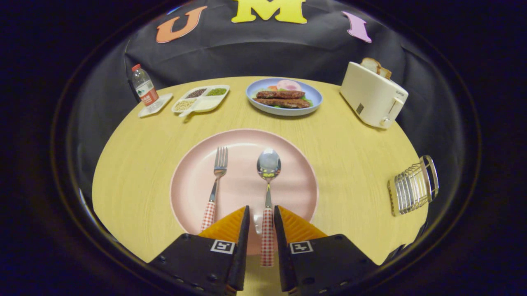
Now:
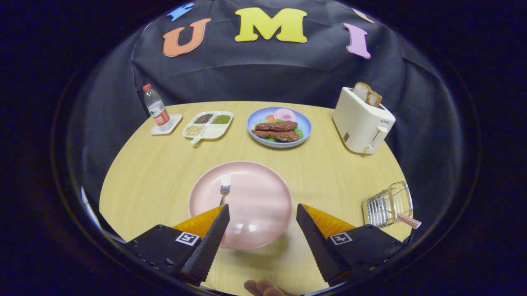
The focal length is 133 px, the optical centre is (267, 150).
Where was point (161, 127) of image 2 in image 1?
[149, 108]
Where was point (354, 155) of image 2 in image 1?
[370, 129]
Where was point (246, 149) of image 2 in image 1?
[247, 118]
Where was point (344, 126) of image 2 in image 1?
[356, 98]
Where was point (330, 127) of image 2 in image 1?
[339, 100]
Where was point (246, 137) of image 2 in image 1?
[246, 106]
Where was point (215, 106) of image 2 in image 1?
[209, 82]
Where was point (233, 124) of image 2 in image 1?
[230, 95]
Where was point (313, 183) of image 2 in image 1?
[333, 156]
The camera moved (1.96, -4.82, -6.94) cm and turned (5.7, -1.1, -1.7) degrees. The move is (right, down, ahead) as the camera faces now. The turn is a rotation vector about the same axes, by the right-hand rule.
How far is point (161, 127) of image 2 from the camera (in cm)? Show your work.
Same point in image 1: (149, 108)
Lens distortion: too large to triangulate
Depth ≈ 38.0 cm
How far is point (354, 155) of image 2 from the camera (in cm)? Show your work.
Same point in image 1: (370, 129)
Lens distortion: too large to triangulate
Depth ≈ 35.9 cm
